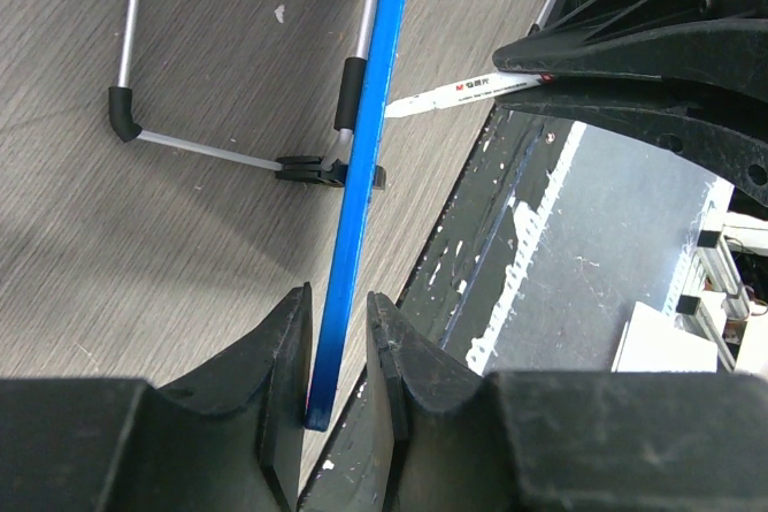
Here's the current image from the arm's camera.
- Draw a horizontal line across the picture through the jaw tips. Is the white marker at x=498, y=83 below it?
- Nope.
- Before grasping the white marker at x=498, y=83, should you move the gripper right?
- Yep
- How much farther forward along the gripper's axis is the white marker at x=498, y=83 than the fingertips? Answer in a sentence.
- The gripper's remaining advance to be level with the white marker at x=498, y=83 is 11.6 cm.
